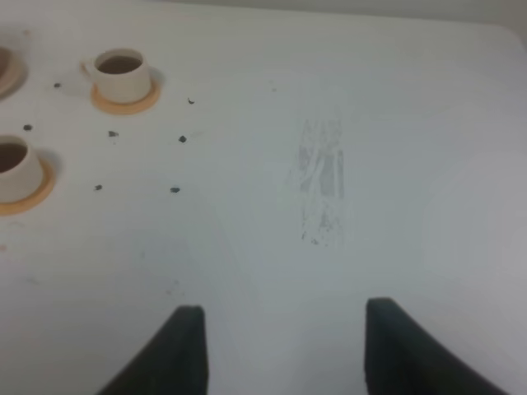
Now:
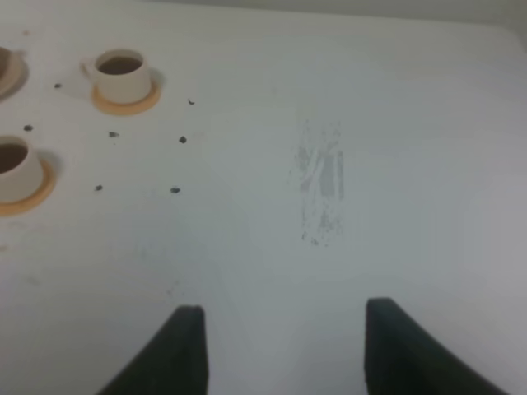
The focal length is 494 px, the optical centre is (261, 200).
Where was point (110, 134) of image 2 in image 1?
[110, 134]
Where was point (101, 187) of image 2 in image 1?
[101, 186]
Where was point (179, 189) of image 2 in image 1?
[178, 189]
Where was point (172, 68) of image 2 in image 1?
[172, 67]
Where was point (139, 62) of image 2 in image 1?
[139, 62]
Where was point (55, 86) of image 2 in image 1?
[55, 86]
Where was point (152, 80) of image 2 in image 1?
[152, 79]
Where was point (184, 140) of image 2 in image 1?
[183, 139]
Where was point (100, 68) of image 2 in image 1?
[99, 68]
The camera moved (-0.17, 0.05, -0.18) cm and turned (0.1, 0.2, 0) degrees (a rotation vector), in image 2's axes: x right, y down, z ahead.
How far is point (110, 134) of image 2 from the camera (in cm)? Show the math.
Same point in image 1: (110, 134)
Lens distortion: small
Corrected for the turn = (110, 134) rotated by (-0.1, -0.2, 0) degrees = (108, 135)
Disparity in x = 108 - 110 = -2 px, too small to triangulate
Estimated depth ≈ 50.0 cm
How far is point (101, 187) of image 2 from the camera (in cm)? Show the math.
Same point in image 1: (101, 186)
Lens distortion: small
Corrected for the turn = (101, 186) rotated by (-0.1, -0.2, 0) degrees = (99, 187)
Disparity in x = 99 - 101 = -2 px, too small to triangulate
Estimated depth ≈ 45.3 cm
